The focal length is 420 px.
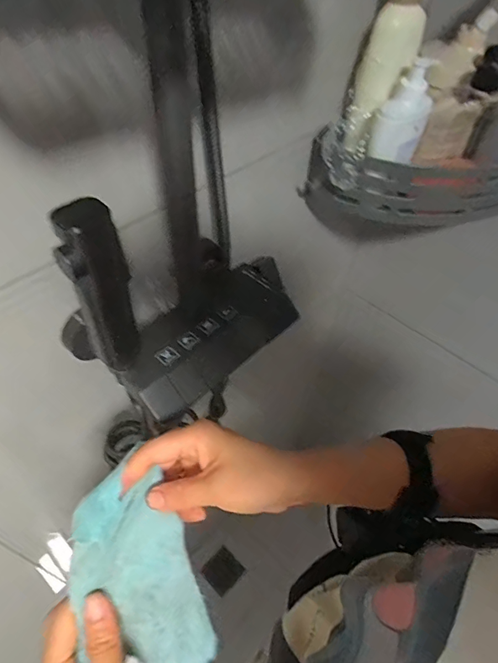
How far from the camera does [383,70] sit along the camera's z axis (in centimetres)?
47.2

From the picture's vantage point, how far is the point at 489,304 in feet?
2.462

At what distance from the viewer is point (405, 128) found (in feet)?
1.602

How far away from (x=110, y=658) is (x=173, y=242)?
287mm

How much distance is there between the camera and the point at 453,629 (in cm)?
22.0

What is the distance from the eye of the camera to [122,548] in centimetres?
28.2

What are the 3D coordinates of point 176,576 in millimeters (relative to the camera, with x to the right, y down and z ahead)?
(-53, 178, 306)

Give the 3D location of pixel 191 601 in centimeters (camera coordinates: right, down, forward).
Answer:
(-4.4, 20.7, 32.4)

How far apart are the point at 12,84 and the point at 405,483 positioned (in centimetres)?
38.7

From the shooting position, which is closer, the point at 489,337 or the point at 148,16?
the point at 148,16

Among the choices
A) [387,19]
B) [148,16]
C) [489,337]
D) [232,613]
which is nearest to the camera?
[148,16]

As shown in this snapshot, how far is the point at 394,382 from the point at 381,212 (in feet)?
1.661

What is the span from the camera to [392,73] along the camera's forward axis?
47.2cm

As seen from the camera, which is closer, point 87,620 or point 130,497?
point 87,620

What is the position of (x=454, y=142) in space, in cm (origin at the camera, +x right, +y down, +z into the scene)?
(25.7, -23.7, 53.0)

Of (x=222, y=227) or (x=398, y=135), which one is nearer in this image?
(x=222, y=227)

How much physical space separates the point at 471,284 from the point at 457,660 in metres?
0.644

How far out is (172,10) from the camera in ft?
0.963

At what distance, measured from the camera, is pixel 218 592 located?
1.237 meters

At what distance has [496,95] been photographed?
44.5 centimetres

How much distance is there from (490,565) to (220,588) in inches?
48.02

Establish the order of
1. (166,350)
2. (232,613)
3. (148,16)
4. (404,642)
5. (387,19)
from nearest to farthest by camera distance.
1. (404,642)
2. (148,16)
3. (166,350)
4. (387,19)
5. (232,613)

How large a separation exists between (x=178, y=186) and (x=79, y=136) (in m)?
0.074
